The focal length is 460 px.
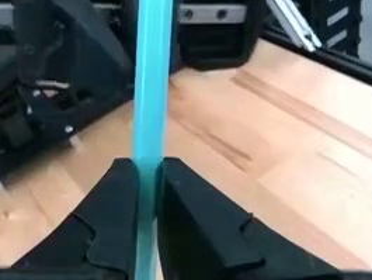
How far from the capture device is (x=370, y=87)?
1.802 feet

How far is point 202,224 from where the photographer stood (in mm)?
74

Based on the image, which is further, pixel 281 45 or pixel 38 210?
pixel 281 45

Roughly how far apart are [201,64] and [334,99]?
318mm

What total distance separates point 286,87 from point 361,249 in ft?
0.73

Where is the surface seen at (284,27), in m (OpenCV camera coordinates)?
(0.129, -0.152, 0.630)

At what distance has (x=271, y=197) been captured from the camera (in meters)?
0.46

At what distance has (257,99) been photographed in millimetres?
564

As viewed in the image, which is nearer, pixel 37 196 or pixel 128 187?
pixel 128 187

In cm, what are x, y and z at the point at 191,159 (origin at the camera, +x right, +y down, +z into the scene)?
(0.4, 2.1, 50.8)

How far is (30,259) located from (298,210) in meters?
0.41

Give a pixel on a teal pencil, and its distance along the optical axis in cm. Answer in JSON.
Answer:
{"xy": [153, 24], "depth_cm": 9.9}

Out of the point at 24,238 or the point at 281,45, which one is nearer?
the point at 24,238

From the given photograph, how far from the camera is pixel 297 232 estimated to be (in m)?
0.43

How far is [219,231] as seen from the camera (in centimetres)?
7.2

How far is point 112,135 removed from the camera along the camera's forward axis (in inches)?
21.89

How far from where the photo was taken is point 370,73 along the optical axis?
564 mm

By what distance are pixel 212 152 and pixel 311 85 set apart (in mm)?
153
